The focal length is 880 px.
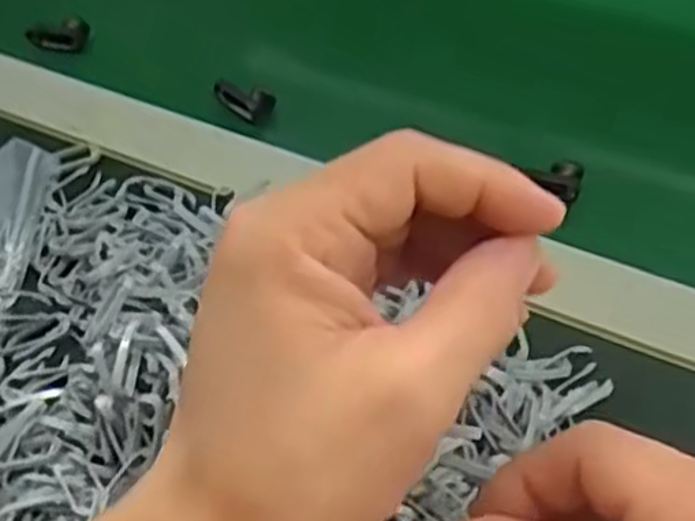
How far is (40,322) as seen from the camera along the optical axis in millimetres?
383

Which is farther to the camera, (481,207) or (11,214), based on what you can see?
(11,214)

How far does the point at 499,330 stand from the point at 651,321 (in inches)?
7.71

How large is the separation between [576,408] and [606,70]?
0.960 m

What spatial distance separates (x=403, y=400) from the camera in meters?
0.204

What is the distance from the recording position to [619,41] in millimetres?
1197

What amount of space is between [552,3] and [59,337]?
926 mm

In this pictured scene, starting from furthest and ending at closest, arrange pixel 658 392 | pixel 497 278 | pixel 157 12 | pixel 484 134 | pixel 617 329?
pixel 484 134 → pixel 157 12 → pixel 658 392 → pixel 617 329 → pixel 497 278

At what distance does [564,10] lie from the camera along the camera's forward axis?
1146 mm

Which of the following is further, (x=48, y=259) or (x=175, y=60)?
(x=175, y=60)

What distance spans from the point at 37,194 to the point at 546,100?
0.913m

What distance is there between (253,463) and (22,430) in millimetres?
176

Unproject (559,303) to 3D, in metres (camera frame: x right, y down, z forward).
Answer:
(0.095, 0.019, 0.394)

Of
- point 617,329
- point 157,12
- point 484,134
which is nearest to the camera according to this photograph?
point 617,329

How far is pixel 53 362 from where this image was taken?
372 millimetres

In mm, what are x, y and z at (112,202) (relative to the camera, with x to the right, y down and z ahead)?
(-116, -29, 429)

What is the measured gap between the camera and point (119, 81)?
34.07 inches

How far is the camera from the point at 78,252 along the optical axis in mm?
405

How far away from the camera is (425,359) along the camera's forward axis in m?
0.207

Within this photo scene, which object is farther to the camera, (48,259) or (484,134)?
(484,134)

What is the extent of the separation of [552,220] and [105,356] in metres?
0.181

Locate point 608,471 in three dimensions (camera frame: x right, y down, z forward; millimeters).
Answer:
(67, 54, 226)

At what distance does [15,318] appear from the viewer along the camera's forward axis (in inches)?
14.85
